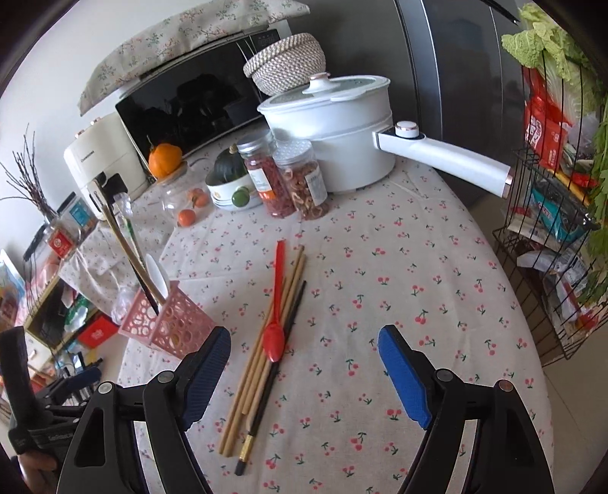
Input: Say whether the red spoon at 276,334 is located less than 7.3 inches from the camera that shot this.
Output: nope
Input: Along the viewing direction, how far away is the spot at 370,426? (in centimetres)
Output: Maybe 17.2 centimetres.
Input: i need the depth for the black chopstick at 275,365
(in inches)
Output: Estimated at 9.3 inches.
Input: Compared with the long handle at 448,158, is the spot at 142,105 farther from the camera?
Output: yep
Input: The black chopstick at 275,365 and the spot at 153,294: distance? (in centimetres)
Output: It's about 14.7 centimetres.
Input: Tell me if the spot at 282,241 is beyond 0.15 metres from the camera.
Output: yep
